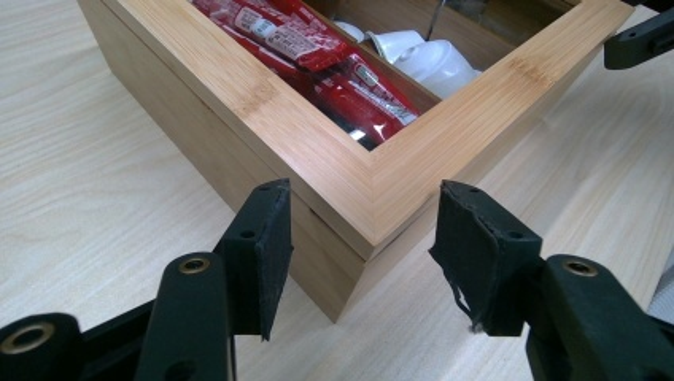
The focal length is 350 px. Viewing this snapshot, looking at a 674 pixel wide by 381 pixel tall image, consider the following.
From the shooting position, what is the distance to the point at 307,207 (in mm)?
97

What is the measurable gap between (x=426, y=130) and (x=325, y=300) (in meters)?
0.086

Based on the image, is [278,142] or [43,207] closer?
[278,142]

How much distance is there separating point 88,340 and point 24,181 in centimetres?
18.1

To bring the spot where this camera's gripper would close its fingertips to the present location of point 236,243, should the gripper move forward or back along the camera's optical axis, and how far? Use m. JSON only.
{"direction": "back", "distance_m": 0.042}

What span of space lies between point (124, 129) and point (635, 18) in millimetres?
522

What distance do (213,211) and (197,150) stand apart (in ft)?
0.115

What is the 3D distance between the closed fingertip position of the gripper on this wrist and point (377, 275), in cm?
4.8

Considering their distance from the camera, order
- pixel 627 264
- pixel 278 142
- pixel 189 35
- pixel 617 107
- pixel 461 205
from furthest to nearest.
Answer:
pixel 617 107 → pixel 627 264 → pixel 189 35 → pixel 278 142 → pixel 461 205

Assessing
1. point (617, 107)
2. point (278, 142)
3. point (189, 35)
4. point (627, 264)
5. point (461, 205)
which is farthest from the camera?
point (617, 107)

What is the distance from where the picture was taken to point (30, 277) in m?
0.159

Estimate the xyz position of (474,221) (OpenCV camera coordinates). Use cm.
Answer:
(3.2, 0.7, 8.0)

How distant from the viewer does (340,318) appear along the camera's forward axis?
159mm

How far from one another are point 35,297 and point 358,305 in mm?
147

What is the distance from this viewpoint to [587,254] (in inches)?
7.97

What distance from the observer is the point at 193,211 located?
18.7cm

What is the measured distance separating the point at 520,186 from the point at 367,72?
0.138 m

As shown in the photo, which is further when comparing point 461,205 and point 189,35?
point 189,35

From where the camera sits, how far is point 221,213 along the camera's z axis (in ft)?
0.620

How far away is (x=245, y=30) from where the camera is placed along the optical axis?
6.50 inches

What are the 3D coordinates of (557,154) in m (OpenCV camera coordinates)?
(0.159, -0.026, 0.247)

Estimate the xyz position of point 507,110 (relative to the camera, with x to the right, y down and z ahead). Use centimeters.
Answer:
(6.5, -3.1, 13.1)

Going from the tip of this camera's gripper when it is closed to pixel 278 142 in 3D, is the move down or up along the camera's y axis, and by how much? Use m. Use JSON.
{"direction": "up", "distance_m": 0.023}

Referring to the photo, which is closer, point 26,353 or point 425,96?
point 26,353

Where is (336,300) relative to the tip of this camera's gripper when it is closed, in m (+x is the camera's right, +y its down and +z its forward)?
(-0.010, 0.038, 0.030)

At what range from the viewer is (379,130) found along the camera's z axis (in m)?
0.135

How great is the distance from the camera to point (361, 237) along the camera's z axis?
0.095 meters
